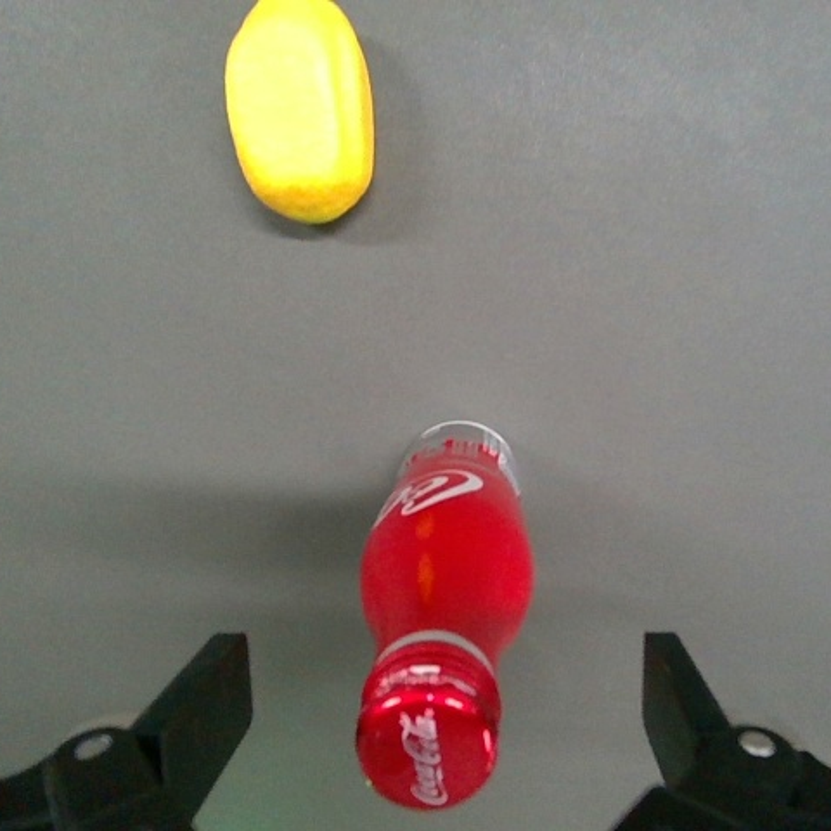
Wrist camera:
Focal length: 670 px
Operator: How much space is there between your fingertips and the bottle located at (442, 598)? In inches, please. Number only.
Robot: 0.5
